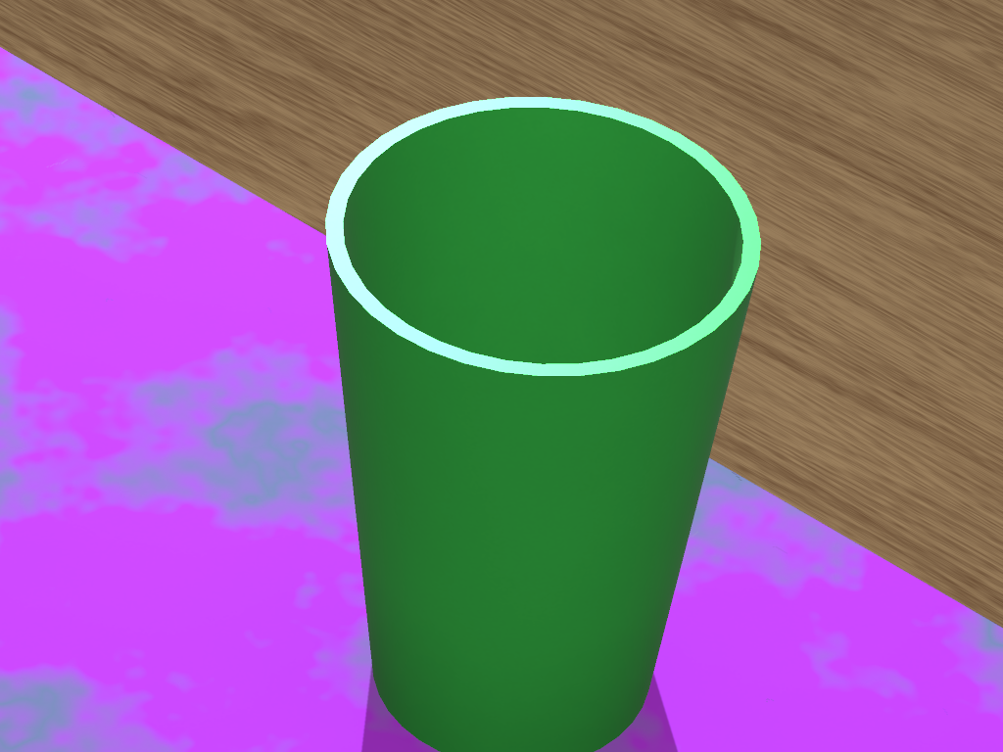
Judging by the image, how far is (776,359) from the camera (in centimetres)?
206.0

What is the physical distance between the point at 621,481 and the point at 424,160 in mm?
70

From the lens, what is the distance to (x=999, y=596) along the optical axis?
1947 mm

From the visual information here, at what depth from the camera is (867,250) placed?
212.5 centimetres

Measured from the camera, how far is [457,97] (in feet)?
7.215

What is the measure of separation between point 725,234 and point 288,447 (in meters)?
0.133

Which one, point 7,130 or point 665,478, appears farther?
point 7,130

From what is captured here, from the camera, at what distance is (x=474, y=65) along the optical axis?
2.220 m

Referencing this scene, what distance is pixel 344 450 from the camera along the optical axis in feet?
2.788

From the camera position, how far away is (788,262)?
211.4 cm

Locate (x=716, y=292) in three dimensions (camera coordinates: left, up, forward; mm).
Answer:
(-37, 15, 756)

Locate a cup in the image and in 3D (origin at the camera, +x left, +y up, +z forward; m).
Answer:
[528, 462], at (-0.005, -0.015, 0.726)

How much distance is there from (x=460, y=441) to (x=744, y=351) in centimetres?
134.4

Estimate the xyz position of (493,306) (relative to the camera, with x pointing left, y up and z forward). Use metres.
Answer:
(0.002, 0.013, 0.787)

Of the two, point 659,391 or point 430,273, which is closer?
point 659,391

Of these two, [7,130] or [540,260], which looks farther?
[7,130]

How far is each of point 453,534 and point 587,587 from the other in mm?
26

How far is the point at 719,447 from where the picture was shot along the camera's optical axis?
201.2 centimetres
